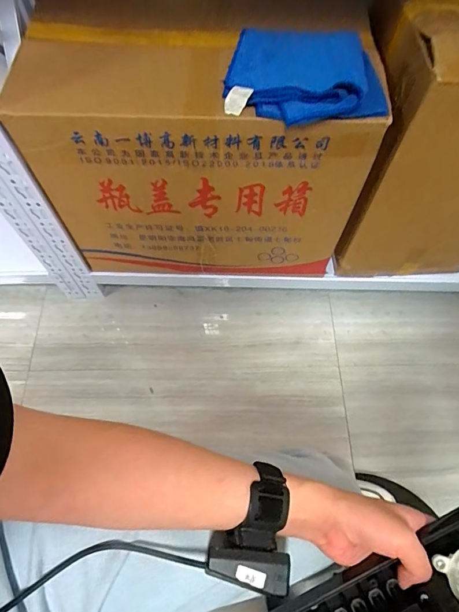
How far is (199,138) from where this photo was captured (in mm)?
589

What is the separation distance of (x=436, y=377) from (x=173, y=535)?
0.895m

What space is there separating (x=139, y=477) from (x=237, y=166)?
506 mm

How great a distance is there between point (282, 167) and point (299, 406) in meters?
0.596

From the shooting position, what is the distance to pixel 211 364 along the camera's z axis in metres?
1.016

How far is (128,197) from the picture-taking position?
0.719m

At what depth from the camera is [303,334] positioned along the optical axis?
1.069 metres

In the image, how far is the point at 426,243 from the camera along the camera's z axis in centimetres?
83.2

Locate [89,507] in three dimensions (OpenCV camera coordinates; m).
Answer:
(-0.103, 0.149, 0.288)

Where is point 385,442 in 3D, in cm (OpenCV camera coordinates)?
(37.9, 33.0, 94.2)

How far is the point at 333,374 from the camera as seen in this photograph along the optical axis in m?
1.019

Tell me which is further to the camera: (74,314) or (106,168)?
(74,314)

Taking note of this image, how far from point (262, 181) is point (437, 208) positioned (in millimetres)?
347

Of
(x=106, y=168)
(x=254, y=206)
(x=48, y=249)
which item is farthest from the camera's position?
(x=48, y=249)

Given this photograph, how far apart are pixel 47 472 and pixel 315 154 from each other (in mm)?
558

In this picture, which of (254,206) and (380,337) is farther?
(380,337)

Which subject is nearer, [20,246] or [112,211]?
[112,211]

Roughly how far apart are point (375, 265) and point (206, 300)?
455mm

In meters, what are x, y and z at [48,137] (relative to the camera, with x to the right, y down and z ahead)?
(-0.284, -0.263, 0.608)

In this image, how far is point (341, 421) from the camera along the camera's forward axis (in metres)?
0.952

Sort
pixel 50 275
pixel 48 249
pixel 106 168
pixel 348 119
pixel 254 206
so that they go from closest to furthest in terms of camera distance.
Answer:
pixel 348 119 < pixel 106 168 < pixel 254 206 < pixel 48 249 < pixel 50 275

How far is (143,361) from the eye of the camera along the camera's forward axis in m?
1.035

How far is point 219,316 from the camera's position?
1.086 meters
